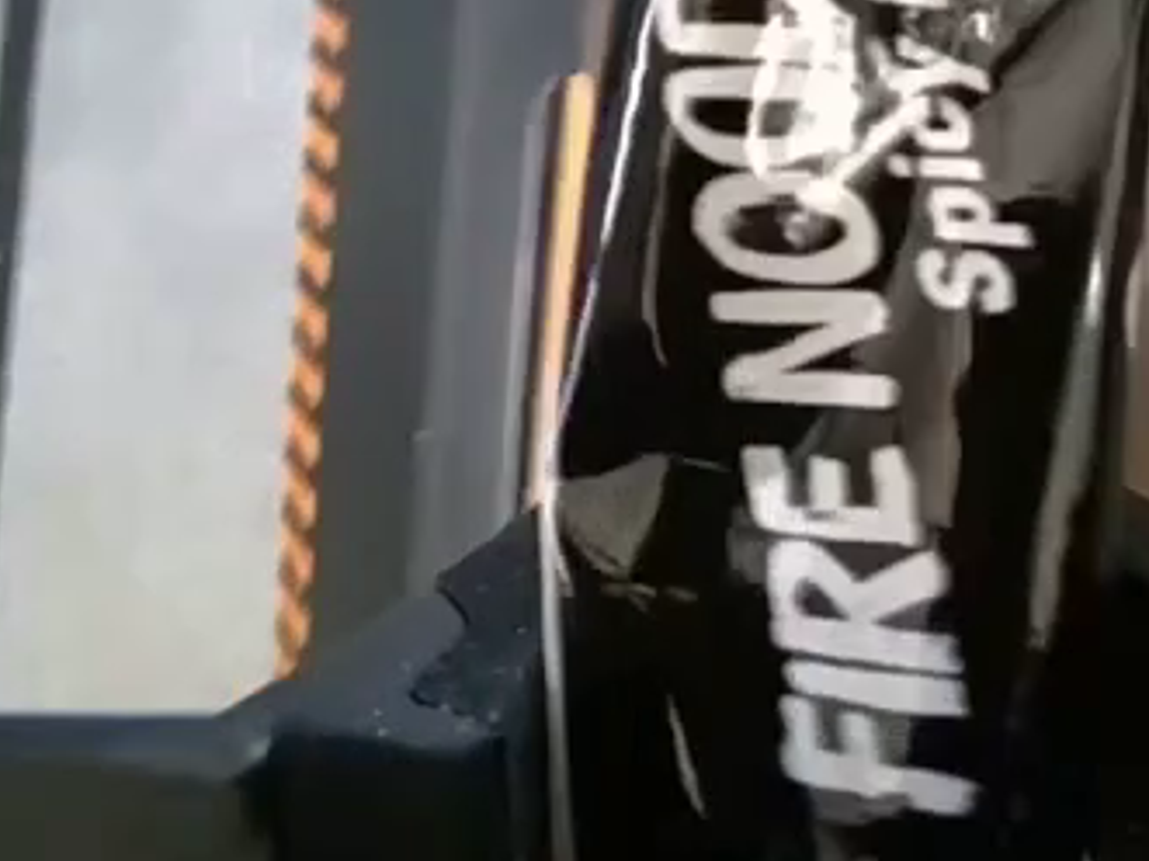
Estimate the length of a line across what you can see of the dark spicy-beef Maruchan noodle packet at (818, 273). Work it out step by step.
True size ≈ 3.2 cm
Endpoints: (595, 253), (1124, 301)
Size in the image = √((1124 − 595)² + (301 − 253)²) = 531 px
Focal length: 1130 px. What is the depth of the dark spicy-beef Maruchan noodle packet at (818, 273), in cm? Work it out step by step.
Distance from the camera = focal length × true size ÷ size in the image = 1130 × 3.2 ÷ 531 = 6.8 cm
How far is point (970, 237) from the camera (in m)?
0.066
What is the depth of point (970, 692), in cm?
6.6
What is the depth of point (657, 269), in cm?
6.7
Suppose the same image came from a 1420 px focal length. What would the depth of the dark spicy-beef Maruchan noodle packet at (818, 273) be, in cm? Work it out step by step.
Distance from the camera = focal length × true size ÷ size in the image = 1420 × 3.2 ÷ 531 = 8.6 cm
